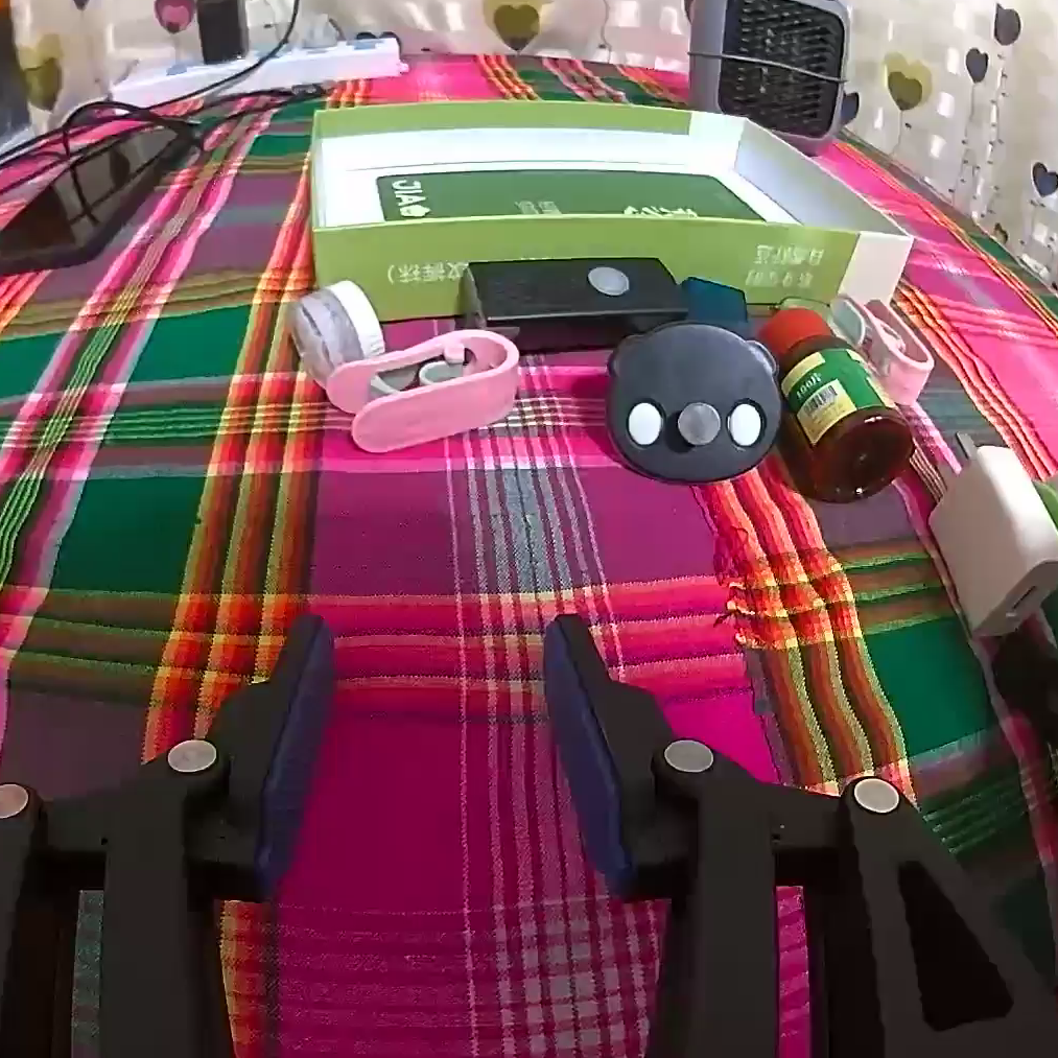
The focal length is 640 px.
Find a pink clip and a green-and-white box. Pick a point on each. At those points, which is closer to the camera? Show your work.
Pink clip: pixel (428, 412), depth ~ 16.0 cm
Green-and-white box: pixel (417, 190), depth ~ 27.6 cm
Compare the depths: 16.0 < 27.6
Closer to the camera: pink clip
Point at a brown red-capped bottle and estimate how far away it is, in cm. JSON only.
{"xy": [846, 440], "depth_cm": 13.7}
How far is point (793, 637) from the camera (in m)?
0.124
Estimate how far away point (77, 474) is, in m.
0.160
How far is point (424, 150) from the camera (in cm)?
29.3
